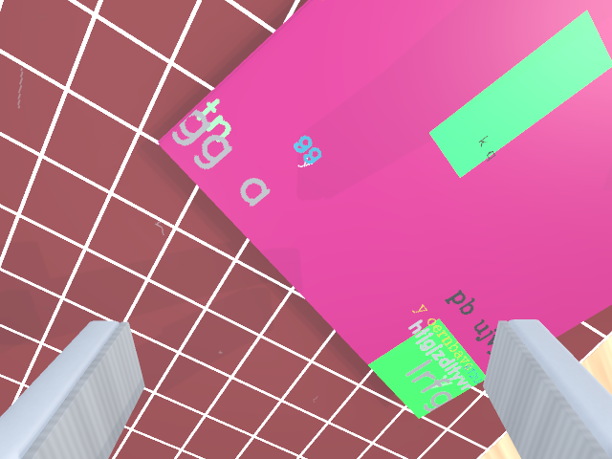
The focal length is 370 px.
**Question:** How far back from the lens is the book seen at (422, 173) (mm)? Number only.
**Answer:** 134

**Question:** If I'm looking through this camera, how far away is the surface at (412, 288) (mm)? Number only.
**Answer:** 151

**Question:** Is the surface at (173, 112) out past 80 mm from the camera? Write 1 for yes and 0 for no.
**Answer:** 1

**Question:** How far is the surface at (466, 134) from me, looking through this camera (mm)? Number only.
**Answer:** 130

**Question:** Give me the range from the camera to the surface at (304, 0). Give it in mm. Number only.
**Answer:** 128

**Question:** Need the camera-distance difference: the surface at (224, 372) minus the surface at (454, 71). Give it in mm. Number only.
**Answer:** 59

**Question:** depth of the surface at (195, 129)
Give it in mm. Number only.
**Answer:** 128

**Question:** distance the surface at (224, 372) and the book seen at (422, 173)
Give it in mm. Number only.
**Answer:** 130

